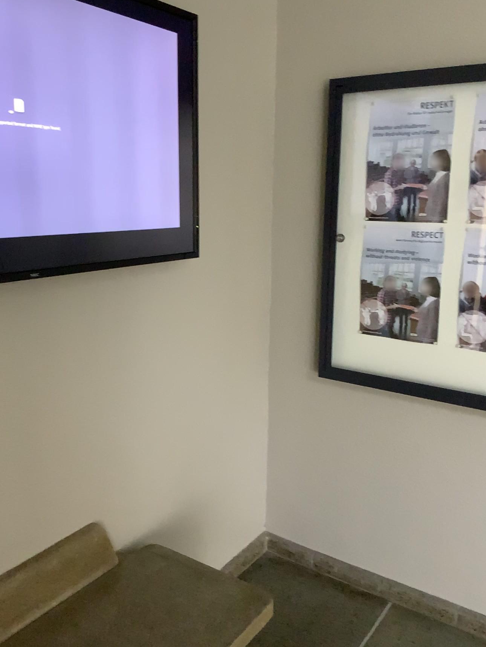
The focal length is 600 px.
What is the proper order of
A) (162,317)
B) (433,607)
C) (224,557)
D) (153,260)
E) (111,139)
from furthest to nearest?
(224,557) → (433,607) → (162,317) → (153,260) → (111,139)

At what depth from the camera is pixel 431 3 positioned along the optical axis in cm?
196

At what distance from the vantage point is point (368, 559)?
8.16 ft

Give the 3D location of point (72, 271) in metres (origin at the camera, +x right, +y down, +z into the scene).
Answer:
(-0.46, -0.14, 1.63)

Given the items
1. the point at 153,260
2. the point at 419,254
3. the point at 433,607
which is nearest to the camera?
the point at 153,260

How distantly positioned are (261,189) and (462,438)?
120 cm

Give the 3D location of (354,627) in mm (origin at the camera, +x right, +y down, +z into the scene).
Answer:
(416, 1133, 2264)

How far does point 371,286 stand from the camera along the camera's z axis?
2.26m

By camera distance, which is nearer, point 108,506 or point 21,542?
point 21,542

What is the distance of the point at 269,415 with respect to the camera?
8.54 ft

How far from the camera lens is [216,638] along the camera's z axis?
1562mm

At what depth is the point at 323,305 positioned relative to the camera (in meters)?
2.40

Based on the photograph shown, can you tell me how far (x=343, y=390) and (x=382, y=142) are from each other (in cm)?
97

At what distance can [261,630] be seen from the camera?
7.28ft

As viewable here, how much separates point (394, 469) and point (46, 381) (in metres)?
1.39

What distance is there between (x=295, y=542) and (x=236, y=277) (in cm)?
122

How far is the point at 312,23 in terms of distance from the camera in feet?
7.23

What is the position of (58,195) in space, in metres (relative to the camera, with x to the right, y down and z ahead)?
(-0.46, -0.32, 1.48)

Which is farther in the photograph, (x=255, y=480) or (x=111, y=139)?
(x=255, y=480)

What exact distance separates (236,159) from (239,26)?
46 centimetres

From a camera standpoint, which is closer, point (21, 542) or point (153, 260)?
point (21, 542)

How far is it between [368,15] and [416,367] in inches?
50.1

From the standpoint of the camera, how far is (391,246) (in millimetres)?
2194
